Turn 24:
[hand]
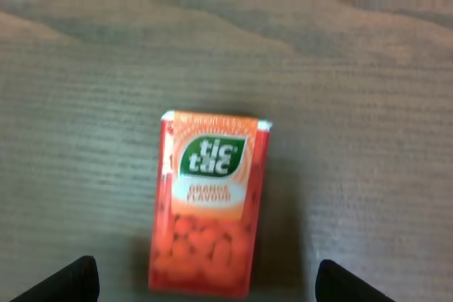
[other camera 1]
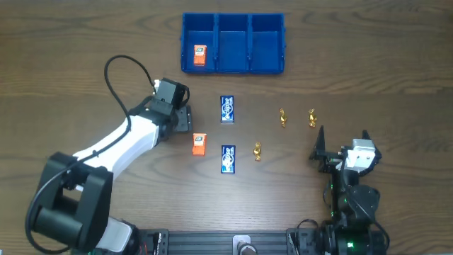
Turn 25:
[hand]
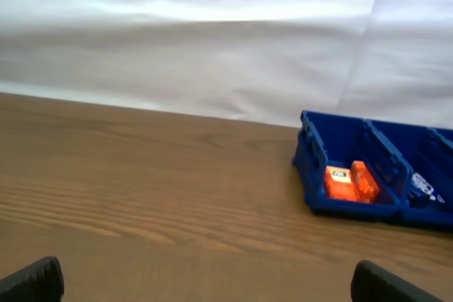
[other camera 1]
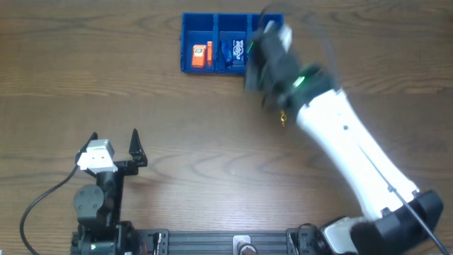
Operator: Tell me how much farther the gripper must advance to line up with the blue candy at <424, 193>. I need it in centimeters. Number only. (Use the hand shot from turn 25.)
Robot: 26.4
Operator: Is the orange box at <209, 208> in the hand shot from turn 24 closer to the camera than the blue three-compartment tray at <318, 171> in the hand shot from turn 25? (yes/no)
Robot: yes
